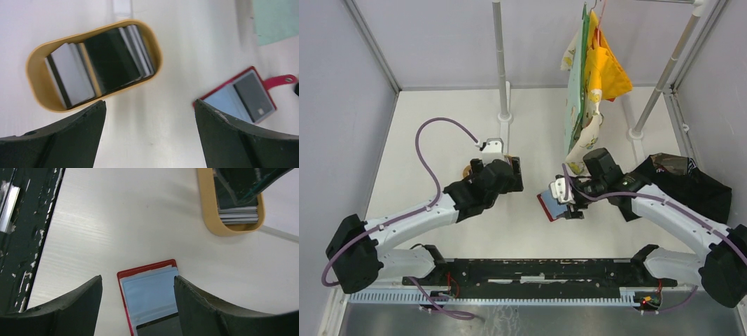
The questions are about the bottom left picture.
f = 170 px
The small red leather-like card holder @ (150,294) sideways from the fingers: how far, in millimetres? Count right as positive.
19
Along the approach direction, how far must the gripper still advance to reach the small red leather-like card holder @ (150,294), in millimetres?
46
